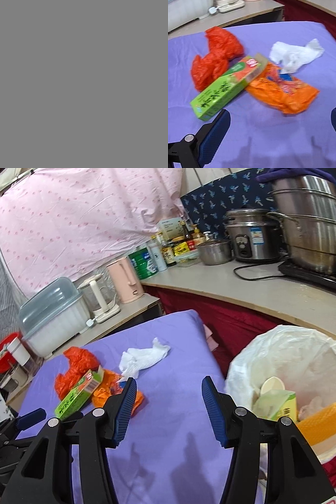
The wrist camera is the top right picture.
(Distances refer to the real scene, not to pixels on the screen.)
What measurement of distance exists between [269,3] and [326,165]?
743 millimetres

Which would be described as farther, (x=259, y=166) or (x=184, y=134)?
(x=184, y=134)

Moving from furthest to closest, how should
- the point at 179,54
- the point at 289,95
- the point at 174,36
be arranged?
the point at 174,36 → the point at 179,54 → the point at 289,95

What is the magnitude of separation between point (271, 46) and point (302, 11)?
441 mm

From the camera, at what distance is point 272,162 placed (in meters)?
0.183

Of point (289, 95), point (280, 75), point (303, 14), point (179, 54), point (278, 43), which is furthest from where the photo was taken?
point (303, 14)

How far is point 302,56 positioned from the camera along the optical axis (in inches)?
11.56

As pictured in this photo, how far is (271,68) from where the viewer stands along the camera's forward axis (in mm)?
286

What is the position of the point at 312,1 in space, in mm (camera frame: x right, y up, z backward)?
(258, 371, -476)

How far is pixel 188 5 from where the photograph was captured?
50.4cm

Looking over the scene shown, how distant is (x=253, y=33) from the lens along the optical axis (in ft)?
1.295

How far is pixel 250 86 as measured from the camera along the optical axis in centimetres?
25.7

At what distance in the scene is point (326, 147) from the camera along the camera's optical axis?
180 mm

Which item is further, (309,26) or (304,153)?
(309,26)

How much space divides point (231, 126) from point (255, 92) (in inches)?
3.06

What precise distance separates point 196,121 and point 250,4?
25.53 inches

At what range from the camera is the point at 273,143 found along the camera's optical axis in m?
0.202

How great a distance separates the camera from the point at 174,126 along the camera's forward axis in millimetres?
237

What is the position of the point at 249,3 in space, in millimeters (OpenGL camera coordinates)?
(-34, 437, -653)

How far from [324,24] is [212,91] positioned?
0.587 metres

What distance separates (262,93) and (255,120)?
2.05 inches

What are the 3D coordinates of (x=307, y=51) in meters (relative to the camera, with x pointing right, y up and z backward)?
(0.136, 0.080, -0.305)

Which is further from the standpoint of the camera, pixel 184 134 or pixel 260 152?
pixel 184 134
